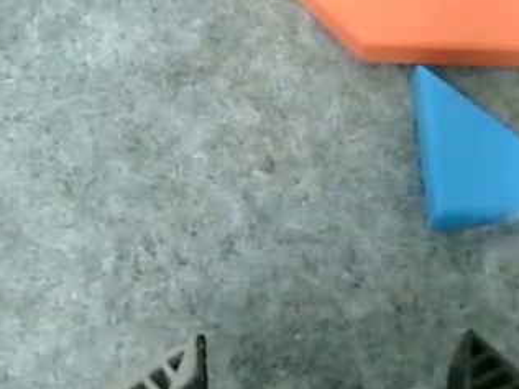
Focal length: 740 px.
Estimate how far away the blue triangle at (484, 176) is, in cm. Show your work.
Physical size ≈ 2.3 cm
Endpoints: (447, 228), (515, 134)
Size in pixels = √((515 - 447)² + (228 - 134)²) = 116 px
Depth = focal length · physical size / size in pixels = 740 · 2.3 / 116 = 14.7 cm
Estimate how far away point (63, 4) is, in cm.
16.7
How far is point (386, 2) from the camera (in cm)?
15.6
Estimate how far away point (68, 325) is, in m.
0.15
